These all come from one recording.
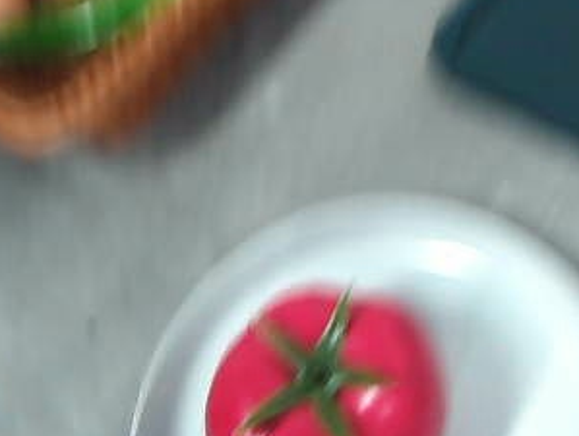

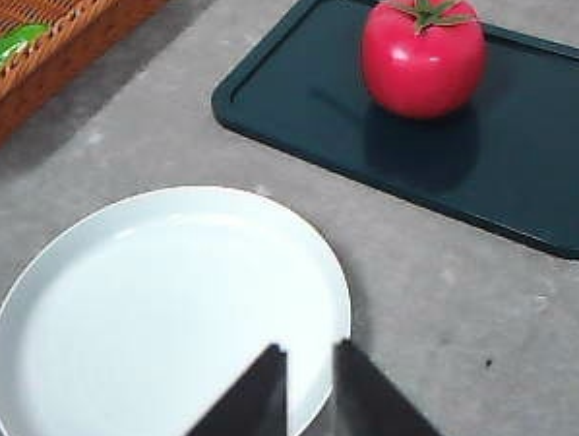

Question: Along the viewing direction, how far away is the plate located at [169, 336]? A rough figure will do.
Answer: Approximately 0.46 m

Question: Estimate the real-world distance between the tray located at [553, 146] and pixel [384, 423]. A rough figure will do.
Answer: Approximately 0.45 m

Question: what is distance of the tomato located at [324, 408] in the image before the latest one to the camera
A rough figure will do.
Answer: Approximately 0.27 m

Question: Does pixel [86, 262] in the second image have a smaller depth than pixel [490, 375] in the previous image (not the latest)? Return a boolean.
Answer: False

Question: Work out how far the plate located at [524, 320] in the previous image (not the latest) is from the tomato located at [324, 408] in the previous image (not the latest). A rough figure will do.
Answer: Approximately 0.09 m

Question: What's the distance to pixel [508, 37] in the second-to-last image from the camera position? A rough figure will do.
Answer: Approximately 0.38 m

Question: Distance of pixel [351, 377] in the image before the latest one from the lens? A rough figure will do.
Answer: Approximately 0.27 m

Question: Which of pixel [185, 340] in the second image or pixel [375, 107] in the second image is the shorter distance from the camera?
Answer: Pixel [185, 340] in the second image

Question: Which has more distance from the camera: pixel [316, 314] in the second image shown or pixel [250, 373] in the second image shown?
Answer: Pixel [316, 314] in the second image shown

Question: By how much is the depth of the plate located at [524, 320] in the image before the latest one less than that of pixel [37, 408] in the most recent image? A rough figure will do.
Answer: 0.12 m

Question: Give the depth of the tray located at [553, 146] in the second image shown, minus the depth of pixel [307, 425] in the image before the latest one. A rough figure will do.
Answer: 0.25 m

